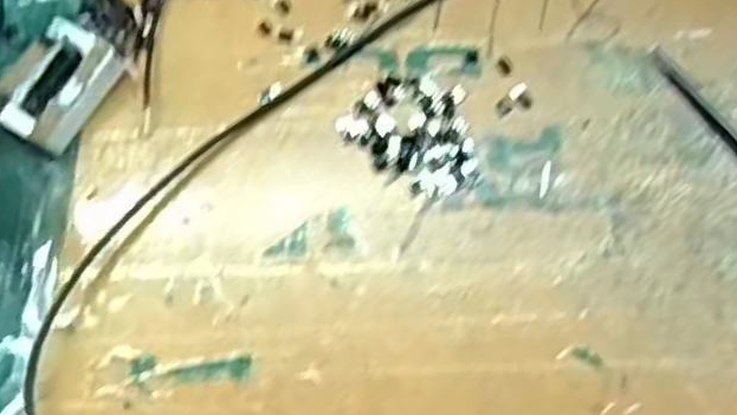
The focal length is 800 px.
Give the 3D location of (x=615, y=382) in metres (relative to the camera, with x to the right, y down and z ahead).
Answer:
(0.104, 0.073, 0.336)

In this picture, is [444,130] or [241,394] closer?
[241,394]

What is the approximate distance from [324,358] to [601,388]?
11.7 cm

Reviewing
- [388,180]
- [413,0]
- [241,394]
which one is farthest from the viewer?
[413,0]

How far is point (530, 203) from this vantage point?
14.48 inches

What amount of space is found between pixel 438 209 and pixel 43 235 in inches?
7.18

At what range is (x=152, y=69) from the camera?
15.95 inches

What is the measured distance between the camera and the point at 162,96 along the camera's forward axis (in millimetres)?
399

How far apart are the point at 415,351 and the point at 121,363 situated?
125 mm

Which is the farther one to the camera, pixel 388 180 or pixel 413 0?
pixel 413 0

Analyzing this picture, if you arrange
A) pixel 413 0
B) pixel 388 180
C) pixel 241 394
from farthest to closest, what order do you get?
1. pixel 413 0
2. pixel 388 180
3. pixel 241 394

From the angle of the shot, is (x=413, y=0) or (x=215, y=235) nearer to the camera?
(x=215, y=235)

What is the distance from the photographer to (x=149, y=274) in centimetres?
36.4

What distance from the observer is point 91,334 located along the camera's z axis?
1.176 feet

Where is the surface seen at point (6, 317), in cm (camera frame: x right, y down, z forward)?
(-15.8, 4.8, 36.6)

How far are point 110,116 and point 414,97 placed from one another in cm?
14.8

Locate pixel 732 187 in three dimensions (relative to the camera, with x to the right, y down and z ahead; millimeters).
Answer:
(170, -9, 364)

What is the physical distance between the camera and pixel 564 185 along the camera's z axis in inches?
14.53

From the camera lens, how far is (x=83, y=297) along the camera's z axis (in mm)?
364

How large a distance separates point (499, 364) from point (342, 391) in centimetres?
6.7

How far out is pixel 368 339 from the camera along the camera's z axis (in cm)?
34.7

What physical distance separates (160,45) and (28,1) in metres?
0.08

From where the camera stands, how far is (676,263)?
352 millimetres
